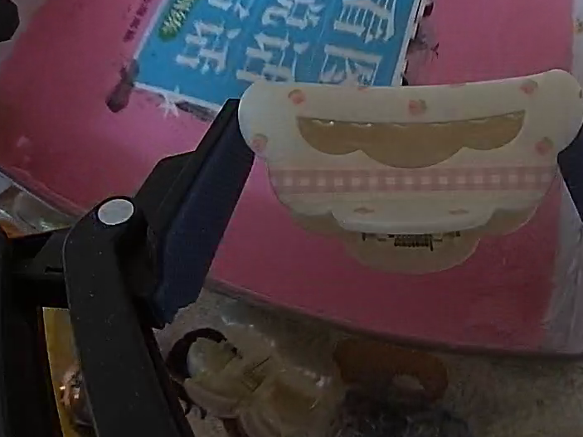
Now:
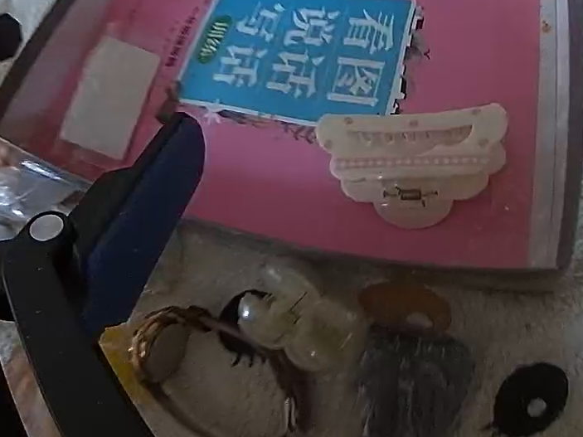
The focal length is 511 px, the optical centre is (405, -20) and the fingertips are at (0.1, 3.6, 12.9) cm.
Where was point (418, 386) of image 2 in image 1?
out of view
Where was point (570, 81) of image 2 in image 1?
out of view
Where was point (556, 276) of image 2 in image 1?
out of view
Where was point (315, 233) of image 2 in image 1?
[274, 279]
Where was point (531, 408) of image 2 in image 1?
out of view
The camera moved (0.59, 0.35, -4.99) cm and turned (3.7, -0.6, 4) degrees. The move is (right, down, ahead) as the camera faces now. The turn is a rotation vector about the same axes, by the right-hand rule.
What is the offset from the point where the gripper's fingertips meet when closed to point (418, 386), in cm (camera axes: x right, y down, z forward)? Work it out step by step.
Match in image 1: out of view, so can't triangulate
Estimated depth ≈ 12.7 cm
Right of the camera ≈ 0.4 cm
Down from the camera ≈ 13.2 cm
From the fingertips = (right, down, depth) - fingertips = (0.4, 13.2, 12.7) - (0.1, 3.6, 12.9) = (0.3, 9.6, -0.2) cm
Between the fingers? no
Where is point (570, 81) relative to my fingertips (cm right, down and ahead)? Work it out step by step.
Match in image 1: out of view, so can't triangulate
Estimated depth ≈ 20.4 cm
Right of the camera ≈ 7.0 cm
Down from the camera ≈ 4.2 cm
From the fingertips = (right, down, depth) - fingertips = (7.0, 4.2, 20.4) - (0.1, 3.6, 12.9) = (6.9, 0.6, 7.5) cm
Between the fingers? no
